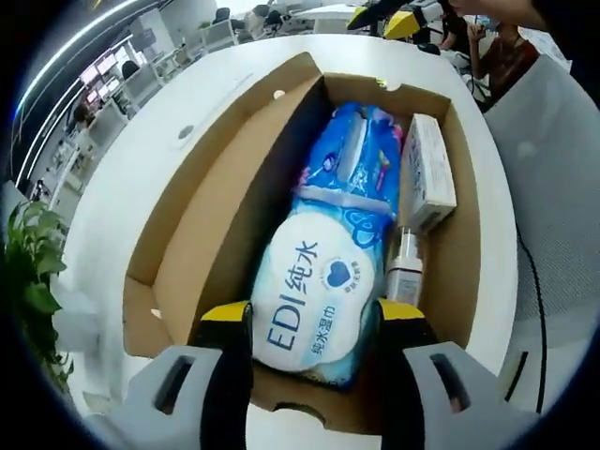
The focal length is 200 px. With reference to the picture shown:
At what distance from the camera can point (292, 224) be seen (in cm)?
13.9

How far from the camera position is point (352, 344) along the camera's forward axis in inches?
4.05

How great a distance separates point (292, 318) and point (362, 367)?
0.065 meters

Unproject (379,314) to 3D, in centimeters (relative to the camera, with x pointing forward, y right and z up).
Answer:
(9.4, 3.8, -5.2)

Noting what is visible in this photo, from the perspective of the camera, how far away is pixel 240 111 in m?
0.271

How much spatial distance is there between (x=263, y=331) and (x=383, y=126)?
0.222 metres

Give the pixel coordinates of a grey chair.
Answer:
[553,187]

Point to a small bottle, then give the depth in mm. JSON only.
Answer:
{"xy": [405, 267], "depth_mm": 146}

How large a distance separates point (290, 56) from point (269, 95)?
0.352m

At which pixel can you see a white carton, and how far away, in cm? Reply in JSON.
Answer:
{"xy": [427, 183], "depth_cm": 13.9}

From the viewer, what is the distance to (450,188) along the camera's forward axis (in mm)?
132

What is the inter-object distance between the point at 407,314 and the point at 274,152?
0.138 metres

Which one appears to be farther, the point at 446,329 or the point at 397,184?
the point at 397,184

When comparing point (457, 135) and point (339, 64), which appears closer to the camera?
point (457, 135)

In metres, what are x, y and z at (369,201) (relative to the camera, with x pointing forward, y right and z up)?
(0.150, 0.048, 0.013)

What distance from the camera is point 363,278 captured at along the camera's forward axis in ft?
0.382

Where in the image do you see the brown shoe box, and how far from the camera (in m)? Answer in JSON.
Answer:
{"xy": [464, 234], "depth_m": 0.110}

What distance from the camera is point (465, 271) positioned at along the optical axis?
9.6 cm

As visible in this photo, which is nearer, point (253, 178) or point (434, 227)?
point (253, 178)

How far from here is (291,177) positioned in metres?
0.171

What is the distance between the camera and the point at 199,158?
0.754ft
